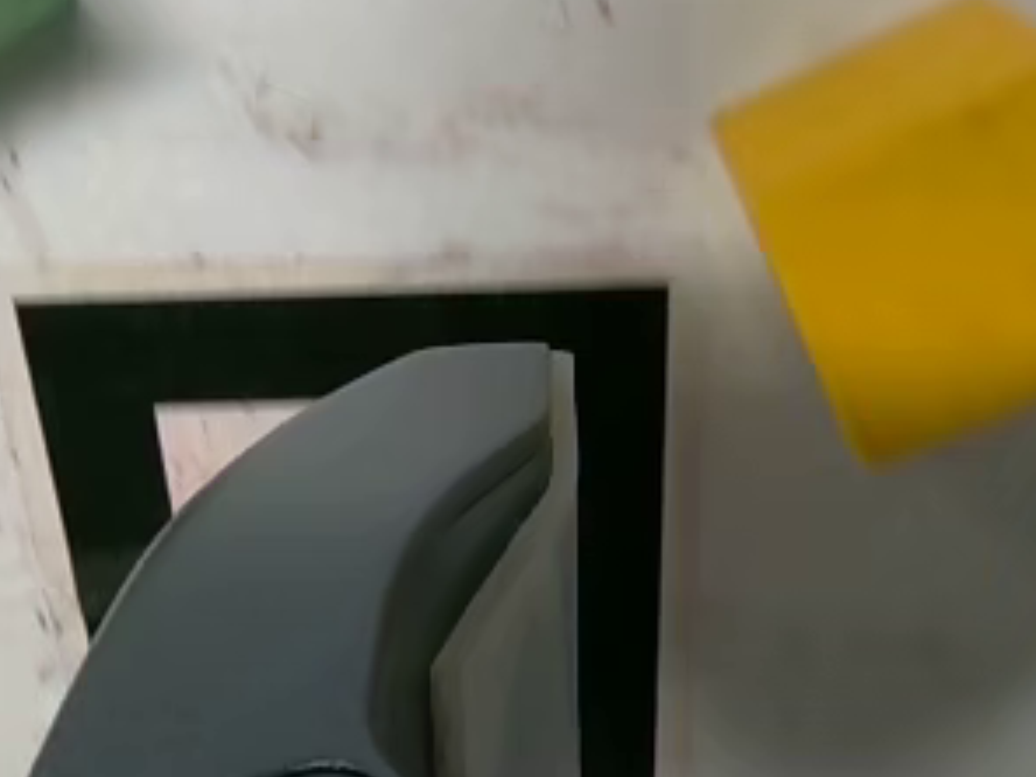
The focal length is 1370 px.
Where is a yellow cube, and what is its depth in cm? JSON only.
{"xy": [929, 197], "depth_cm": 16.0}
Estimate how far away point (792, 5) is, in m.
0.186
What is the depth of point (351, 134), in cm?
19.3
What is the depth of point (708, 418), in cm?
21.8
